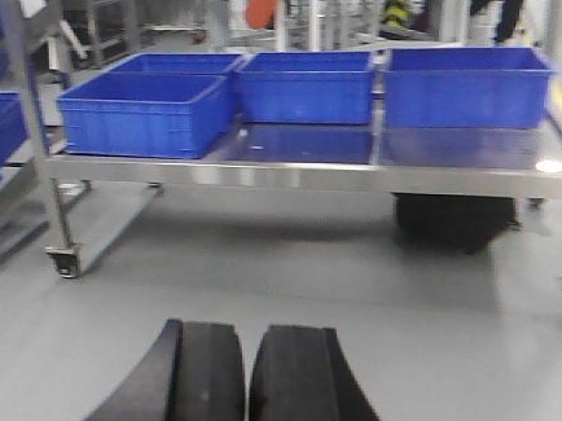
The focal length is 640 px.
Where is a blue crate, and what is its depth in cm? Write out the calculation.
Pixel: (472, 87)
Opposite edges: (385, 87), (548, 87)
Span in pixels = 548 - 385 = 163 px
Actual span ≈ 43.2 cm
Depth = focal length · actual span / span in pixels = 640 · 43.2 / 163 = 169.6 cm
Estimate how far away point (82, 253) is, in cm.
213.7
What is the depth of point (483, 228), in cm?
197.2
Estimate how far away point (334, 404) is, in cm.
9.6
